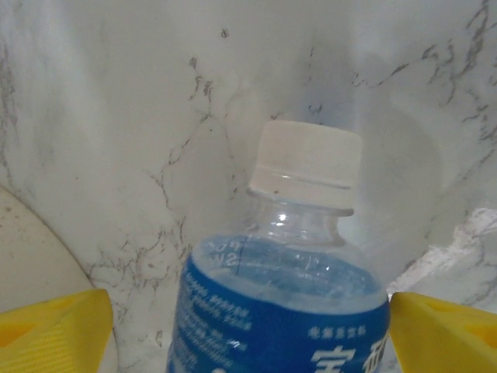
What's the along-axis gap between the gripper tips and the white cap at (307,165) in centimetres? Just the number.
2.9
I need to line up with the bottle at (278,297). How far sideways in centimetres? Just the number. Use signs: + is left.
-0.7
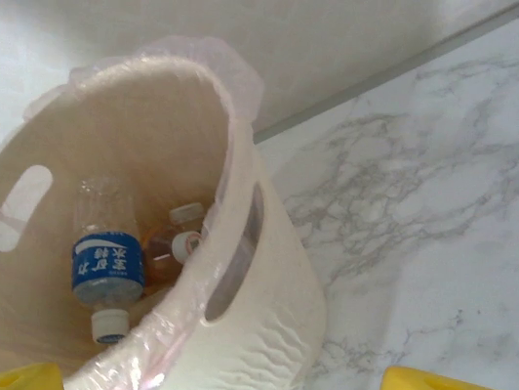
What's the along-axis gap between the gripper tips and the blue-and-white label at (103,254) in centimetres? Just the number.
21.9
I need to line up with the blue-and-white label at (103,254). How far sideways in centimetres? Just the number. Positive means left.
+10.1
